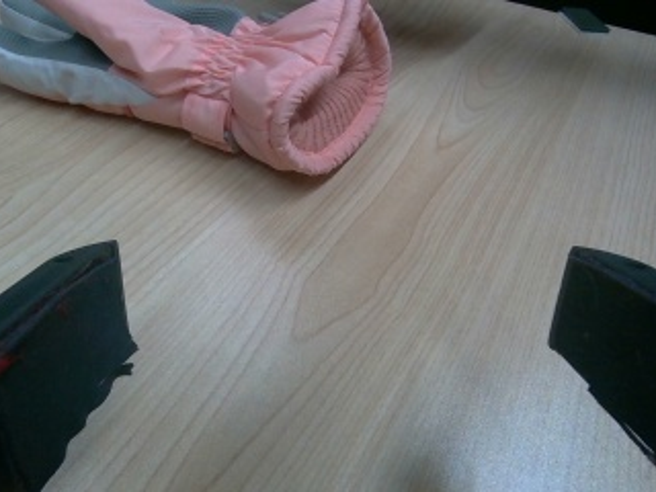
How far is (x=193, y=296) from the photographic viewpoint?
0.146 metres

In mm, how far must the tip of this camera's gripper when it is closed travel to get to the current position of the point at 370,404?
41

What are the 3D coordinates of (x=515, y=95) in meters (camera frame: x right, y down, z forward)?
(0.108, -0.087, 0.265)

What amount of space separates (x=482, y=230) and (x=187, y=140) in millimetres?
137

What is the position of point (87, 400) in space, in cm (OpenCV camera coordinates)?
(-4.2, 2.7, 7.4)

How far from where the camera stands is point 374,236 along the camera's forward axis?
0.173 metres

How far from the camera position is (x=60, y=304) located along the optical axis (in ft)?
0.218

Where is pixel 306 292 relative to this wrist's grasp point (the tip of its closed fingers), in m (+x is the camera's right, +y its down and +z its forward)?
(-0.009, 0.008, 0.038)

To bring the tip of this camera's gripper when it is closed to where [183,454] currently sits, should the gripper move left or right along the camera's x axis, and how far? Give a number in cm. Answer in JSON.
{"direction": "left", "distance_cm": 3.9}

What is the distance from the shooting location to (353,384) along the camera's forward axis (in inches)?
5.13

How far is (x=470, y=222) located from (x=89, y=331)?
0.150m

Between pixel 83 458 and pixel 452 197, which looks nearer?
pixel 83 458

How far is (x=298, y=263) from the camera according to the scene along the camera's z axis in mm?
160

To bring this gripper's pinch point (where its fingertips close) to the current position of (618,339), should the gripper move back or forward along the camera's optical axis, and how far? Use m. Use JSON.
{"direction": "back", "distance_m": 0.035}

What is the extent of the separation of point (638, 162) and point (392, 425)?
0.192 metres

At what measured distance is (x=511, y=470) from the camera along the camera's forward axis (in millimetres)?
118

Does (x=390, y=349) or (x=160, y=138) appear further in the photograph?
(x=160, y=138)

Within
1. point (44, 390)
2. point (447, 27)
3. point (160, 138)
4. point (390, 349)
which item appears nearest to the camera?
point (44, 390)

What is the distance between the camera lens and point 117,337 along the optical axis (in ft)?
0.273

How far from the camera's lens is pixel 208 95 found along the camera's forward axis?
0.183 m

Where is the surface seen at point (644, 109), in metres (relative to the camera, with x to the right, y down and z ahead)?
(0.181, -0.078, 0.266)

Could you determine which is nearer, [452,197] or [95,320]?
[95,320]

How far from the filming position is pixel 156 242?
160 millimetres

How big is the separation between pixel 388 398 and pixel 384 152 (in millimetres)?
122

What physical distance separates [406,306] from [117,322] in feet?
0.315

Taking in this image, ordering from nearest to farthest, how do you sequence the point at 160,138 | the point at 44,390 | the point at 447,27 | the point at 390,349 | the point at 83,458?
the point at 44,390, the point at 83,458, the point at 390,349, the point at 160,138, the point at 447,27

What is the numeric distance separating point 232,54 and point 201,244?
0.084 m
